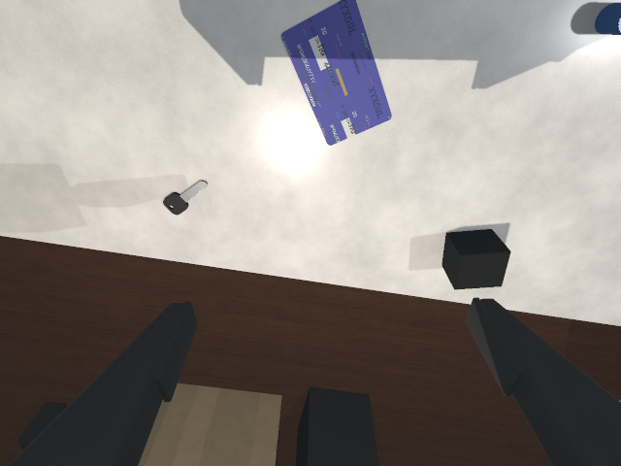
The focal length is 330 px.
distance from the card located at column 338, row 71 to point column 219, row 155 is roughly 0.12 metres
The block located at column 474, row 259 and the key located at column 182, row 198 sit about 0.26 metres from each other.
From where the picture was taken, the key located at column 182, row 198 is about 0.29 metres away.
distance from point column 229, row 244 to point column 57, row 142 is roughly 0.16 metres
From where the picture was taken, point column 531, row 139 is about 0.26 metres away.
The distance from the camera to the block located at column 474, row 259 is 0.28 metres.
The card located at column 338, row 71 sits 0.24 metres from the camera.
